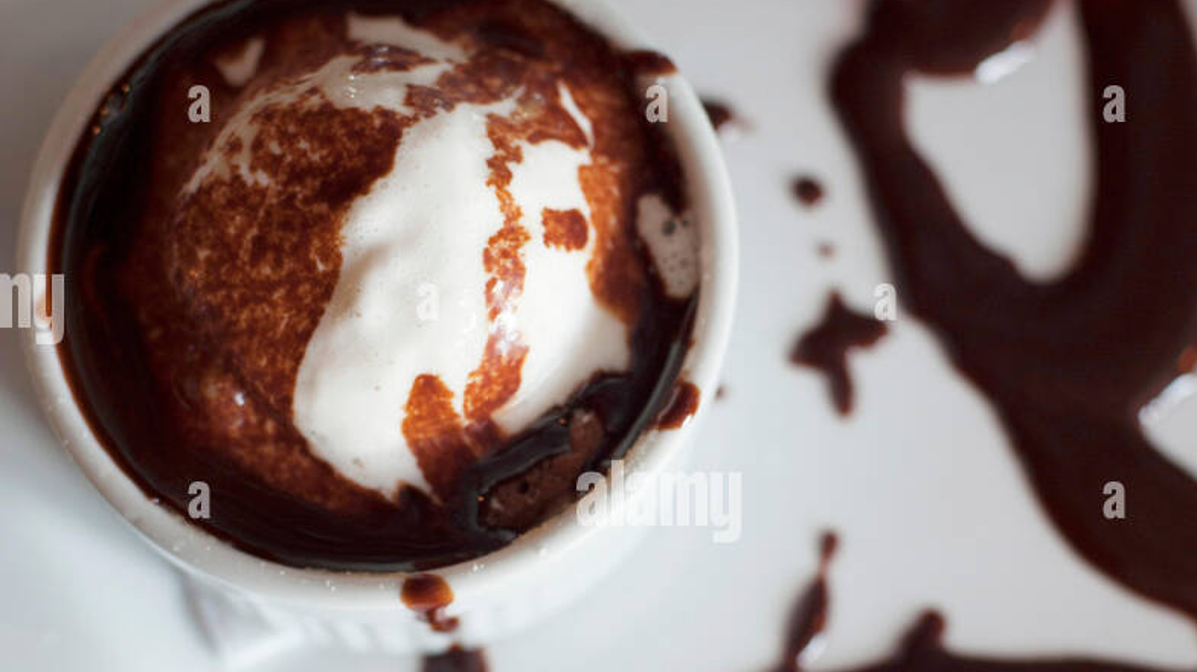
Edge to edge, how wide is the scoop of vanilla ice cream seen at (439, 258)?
5.4 cm

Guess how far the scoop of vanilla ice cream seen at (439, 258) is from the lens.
25.5 cm

